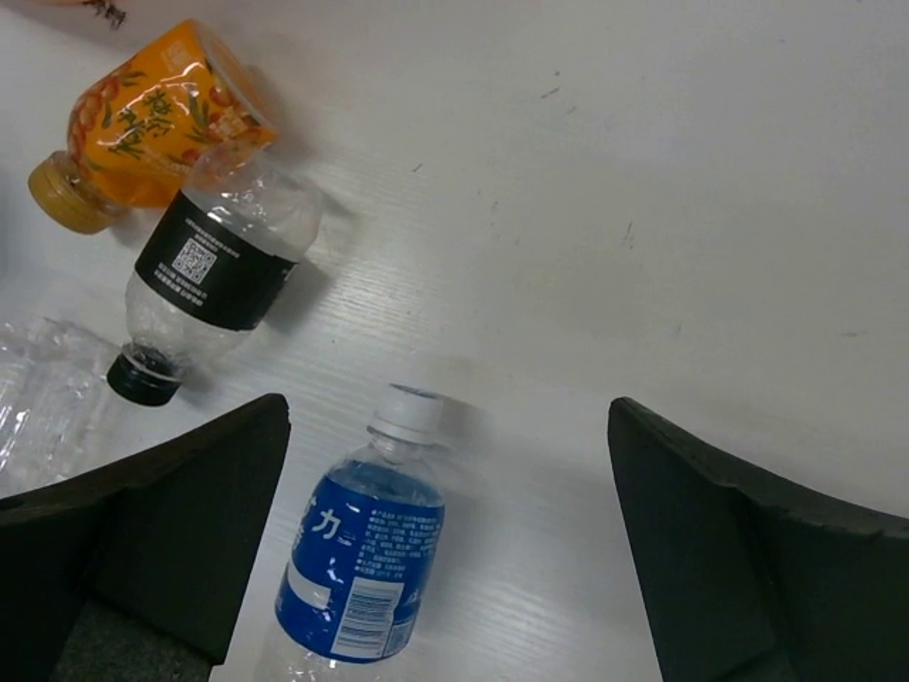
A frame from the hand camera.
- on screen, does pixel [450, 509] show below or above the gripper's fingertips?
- below
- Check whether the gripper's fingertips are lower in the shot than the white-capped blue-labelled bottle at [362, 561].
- no
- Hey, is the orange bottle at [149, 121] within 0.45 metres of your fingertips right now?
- yes
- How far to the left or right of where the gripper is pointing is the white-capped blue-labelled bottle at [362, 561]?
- left: 0.035 metres
